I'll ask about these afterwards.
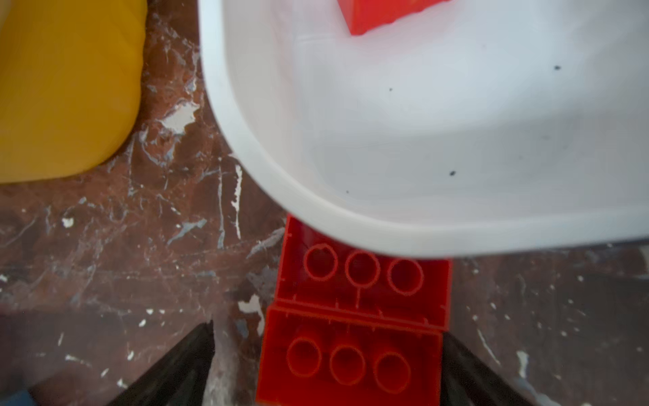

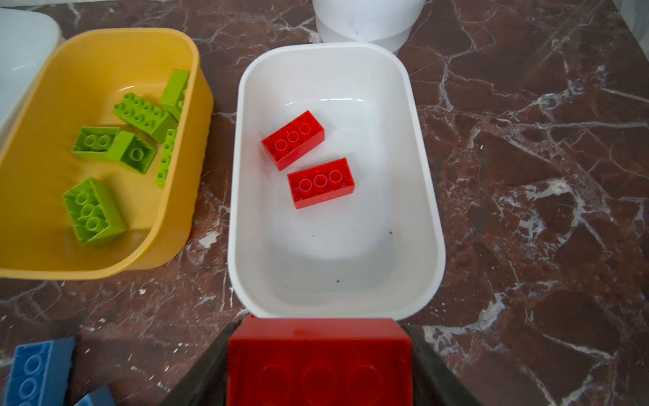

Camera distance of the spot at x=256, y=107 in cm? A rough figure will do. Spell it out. Twenty-four centimetres
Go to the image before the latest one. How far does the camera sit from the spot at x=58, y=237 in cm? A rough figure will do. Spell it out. Twelve centimetres
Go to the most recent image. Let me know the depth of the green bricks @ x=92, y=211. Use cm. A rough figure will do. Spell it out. Twenty-three centimetres
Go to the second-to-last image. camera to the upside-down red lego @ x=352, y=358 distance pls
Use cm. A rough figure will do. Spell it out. Nine centimetres
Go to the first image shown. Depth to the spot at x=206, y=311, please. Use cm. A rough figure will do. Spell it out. Eleven centimetres
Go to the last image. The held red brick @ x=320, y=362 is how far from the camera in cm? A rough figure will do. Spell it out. Seven centimetres
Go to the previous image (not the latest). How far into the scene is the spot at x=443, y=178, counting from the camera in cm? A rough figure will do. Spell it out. Eleven centimetres
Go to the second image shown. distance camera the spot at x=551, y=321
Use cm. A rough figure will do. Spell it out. Twenty-one centimetres
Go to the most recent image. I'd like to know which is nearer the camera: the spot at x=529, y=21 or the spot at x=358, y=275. The spot at x=358, y=275
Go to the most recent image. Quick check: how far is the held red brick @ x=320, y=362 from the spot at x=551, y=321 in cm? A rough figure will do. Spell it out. Twenty-seven centimetres
